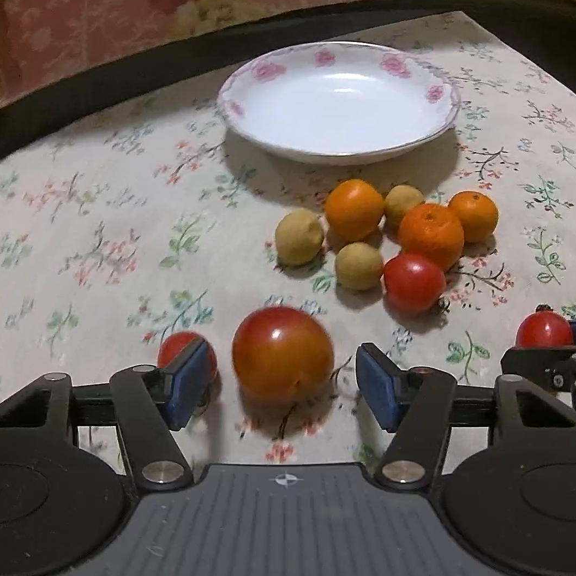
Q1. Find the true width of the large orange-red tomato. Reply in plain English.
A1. The large orange-red tomato: about 1.7 inches.

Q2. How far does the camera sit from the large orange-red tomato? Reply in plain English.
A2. Somewhere near 6.1 inches.

